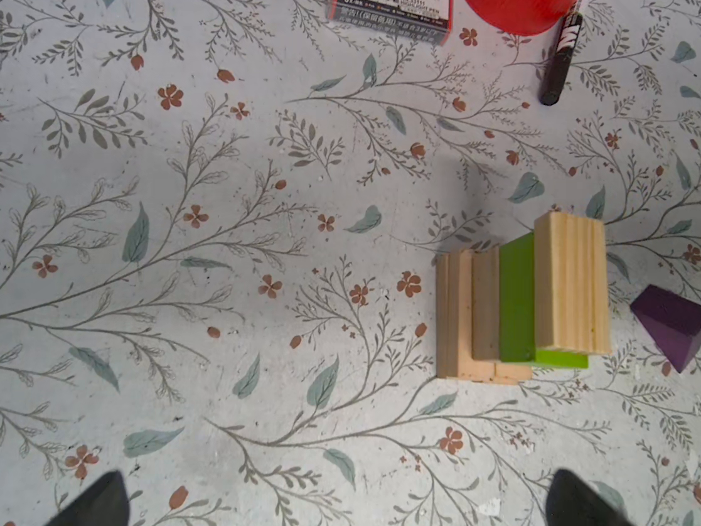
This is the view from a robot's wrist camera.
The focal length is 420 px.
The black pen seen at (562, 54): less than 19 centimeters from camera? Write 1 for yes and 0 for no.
0

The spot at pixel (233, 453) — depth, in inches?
10 inches from the camera.

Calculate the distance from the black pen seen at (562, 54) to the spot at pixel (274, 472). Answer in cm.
My estimate is 36 centimeters.

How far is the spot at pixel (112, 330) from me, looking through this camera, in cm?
I'd estimate 24 centimeters.

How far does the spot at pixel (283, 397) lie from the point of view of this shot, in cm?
Around 26 centimeters.

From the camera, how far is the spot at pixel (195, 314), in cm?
25 centimeters, roughly.

